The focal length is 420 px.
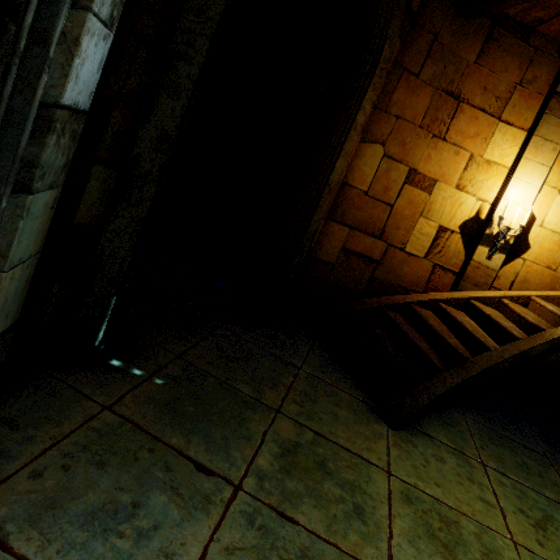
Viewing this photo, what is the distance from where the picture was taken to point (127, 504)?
261cm

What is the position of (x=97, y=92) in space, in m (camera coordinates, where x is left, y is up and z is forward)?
(1.23, 1.28, 2.68)

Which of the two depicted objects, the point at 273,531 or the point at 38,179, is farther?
the point at 273,531

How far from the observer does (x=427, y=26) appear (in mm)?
5761

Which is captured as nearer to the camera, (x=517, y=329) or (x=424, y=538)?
(x=424, y=538)

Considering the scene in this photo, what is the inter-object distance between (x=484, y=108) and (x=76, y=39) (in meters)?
6.74

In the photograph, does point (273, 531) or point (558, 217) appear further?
point (558, 217)

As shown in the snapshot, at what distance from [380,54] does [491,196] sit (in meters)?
3.16

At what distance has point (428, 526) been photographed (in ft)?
11.6

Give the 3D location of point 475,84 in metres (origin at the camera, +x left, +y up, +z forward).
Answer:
(-3.13, 3.16, 6.33)

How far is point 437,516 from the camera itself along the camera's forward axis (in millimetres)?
3718

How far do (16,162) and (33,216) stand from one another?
266 millimetres

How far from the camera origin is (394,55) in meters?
5.71

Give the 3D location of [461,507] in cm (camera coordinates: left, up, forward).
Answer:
(-161, -197, 398)

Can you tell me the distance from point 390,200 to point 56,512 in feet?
19.2

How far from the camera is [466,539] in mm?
3597

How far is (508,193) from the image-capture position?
6698 millimetres

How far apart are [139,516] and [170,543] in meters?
0.24

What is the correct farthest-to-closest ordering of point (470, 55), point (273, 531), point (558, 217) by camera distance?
1. point (558, 217)
2. point (470, 55)
3. point (273, 531)

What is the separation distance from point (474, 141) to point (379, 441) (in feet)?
16.4

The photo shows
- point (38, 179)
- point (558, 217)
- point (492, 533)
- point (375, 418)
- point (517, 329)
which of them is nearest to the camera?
point (38, 179)

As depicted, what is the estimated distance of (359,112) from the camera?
5547 millimetres

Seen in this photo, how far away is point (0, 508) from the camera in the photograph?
7.52 ft
